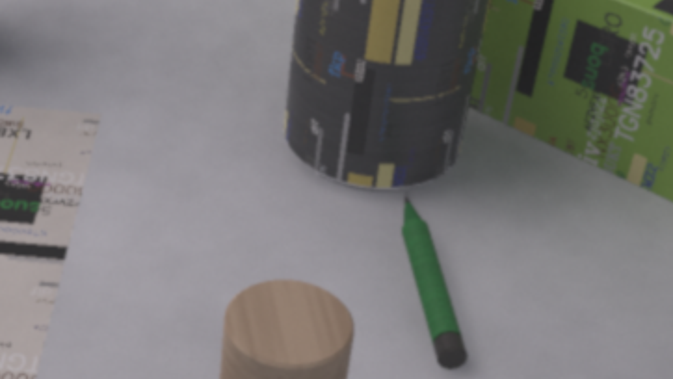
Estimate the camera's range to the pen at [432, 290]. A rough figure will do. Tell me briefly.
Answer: 491 mm or so.
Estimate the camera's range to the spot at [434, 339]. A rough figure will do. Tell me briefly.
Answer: 476 mm or so.
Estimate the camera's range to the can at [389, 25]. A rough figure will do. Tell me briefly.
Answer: 501 mm or so.
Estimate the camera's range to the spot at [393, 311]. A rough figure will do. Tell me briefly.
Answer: 495 mm or so.
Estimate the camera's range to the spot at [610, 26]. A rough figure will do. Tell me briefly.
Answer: 547 mm or so.
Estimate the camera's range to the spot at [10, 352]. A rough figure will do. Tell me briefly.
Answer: 455 mm or so.
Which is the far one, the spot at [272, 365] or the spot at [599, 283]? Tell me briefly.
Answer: the spot at [599, 283]
